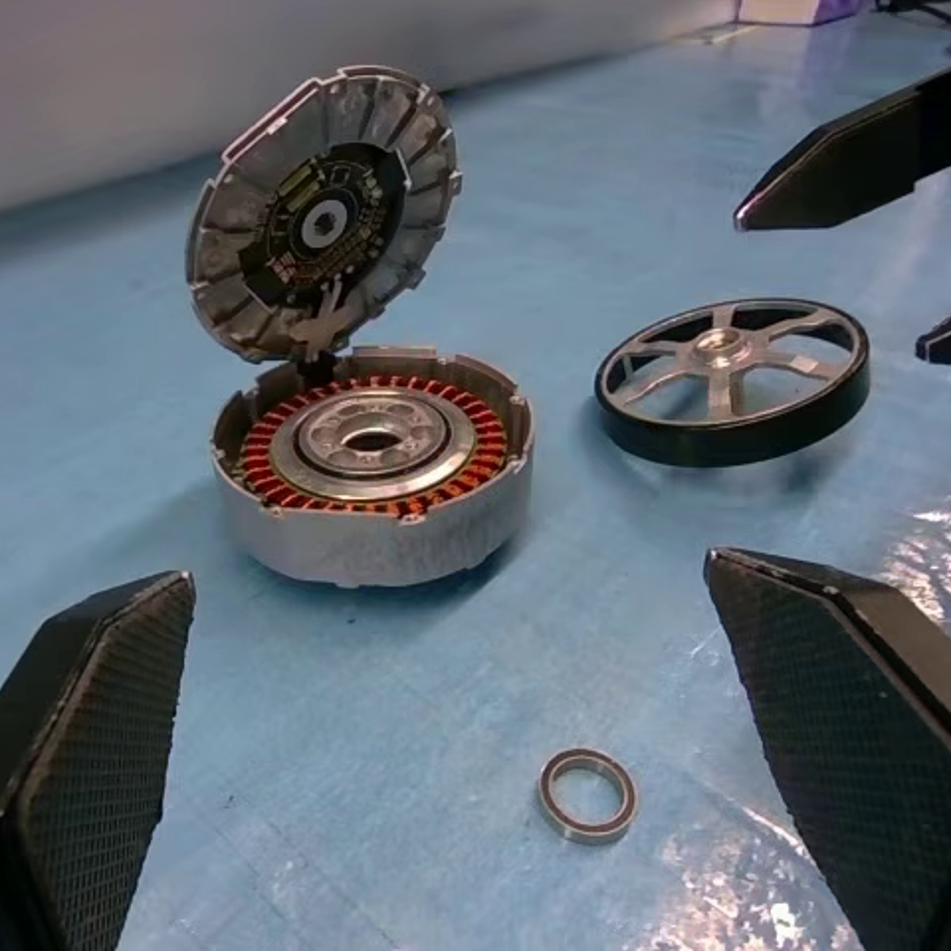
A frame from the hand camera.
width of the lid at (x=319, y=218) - 9 centimetres.
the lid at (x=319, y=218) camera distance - 22 centimetres.
